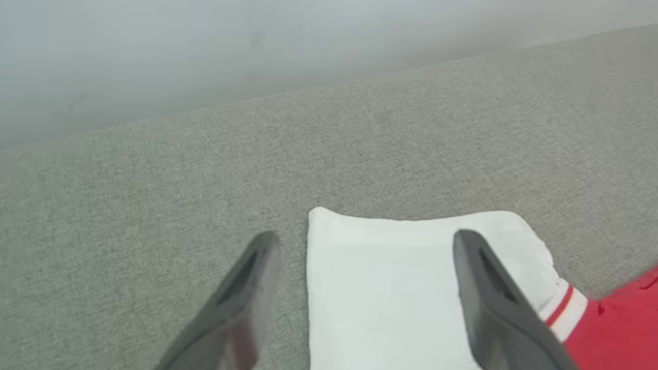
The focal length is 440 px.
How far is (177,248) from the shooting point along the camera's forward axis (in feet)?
0.679

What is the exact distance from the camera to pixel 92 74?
0.415 meters

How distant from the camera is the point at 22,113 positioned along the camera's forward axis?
16.52 inches

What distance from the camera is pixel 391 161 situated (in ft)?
0.862

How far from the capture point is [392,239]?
0.739ft

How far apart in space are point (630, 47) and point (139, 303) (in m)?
0.481

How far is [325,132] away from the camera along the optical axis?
10.64 inches

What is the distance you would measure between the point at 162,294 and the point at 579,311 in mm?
205

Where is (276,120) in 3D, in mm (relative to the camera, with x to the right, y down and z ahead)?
(-31, -39, 271)

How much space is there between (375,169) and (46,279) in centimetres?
16.6

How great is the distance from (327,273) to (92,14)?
1.005ft

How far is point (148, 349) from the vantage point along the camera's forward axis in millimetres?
179

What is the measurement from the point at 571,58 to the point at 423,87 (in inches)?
6.47

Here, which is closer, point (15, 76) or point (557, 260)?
point (557, 260)

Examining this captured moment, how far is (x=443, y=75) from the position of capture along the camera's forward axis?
328 millimetres

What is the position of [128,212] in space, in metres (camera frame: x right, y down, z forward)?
(-0.094, 0.013, 0.216)

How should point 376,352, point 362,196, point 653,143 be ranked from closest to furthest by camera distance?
point 376,352 → point 362,196 → point 653,143

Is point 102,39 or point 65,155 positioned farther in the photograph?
point 102,39

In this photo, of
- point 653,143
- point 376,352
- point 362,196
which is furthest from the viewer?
point 653,143

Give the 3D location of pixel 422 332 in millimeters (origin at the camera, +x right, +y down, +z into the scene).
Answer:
(43, 67, 199)

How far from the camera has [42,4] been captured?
13.75 inches

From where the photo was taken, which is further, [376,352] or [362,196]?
[362,196]

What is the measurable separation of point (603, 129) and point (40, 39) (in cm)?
44.6
